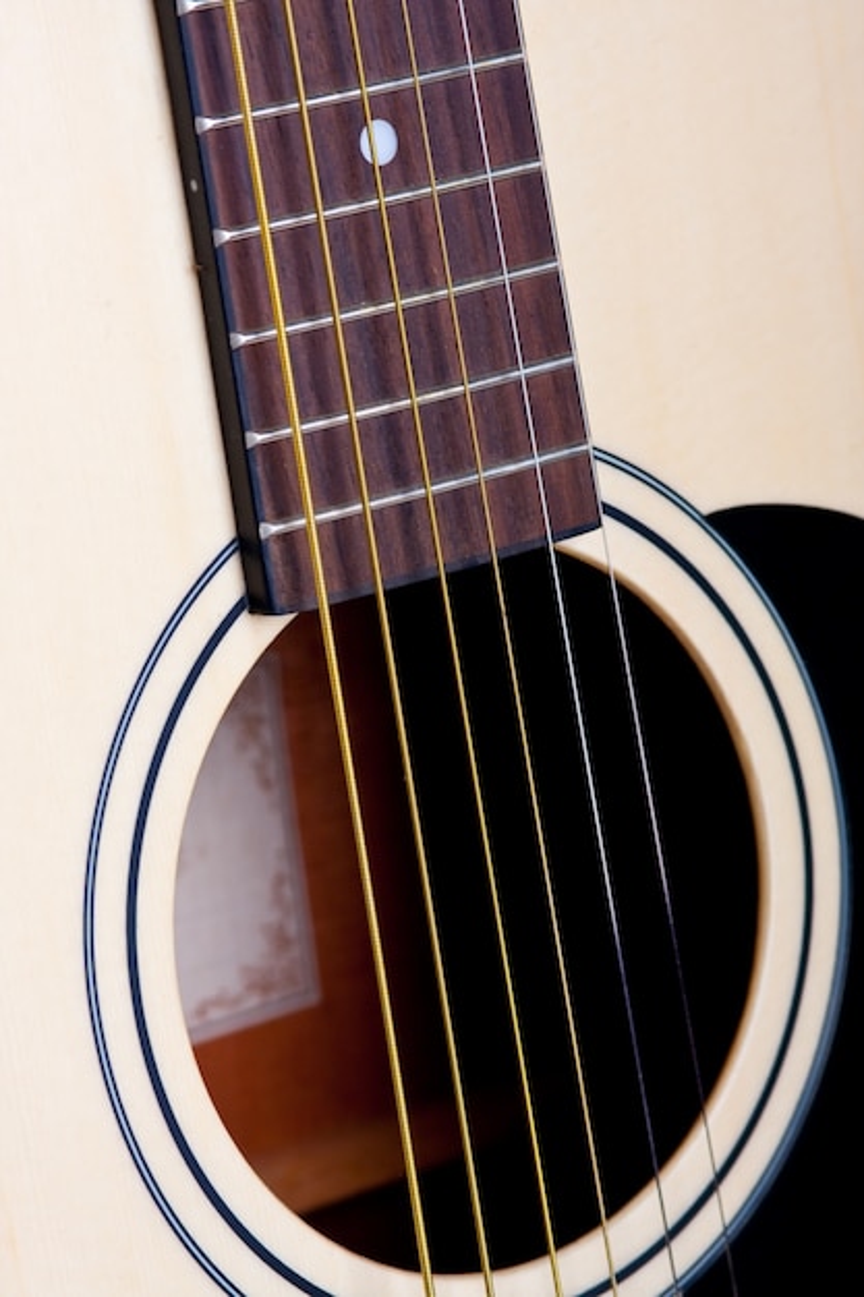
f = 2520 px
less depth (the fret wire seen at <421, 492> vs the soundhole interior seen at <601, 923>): fret wire
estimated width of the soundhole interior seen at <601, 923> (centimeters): 9
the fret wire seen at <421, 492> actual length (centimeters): 5
